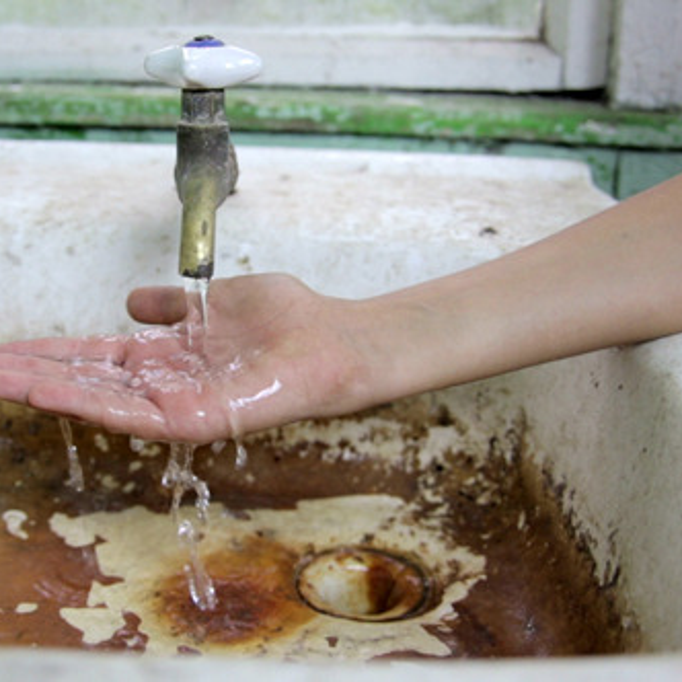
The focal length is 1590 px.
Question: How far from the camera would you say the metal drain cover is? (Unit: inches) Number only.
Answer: 31.8

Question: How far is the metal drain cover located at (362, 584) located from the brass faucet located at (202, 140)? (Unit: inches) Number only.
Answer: 9.4

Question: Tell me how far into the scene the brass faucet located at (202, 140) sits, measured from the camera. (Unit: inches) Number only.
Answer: 30.6

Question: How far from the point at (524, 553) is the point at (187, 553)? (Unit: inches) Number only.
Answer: 6.7

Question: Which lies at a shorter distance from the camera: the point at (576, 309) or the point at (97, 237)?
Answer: point at (576, 309)

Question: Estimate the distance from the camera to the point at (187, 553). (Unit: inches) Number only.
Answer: 32.0

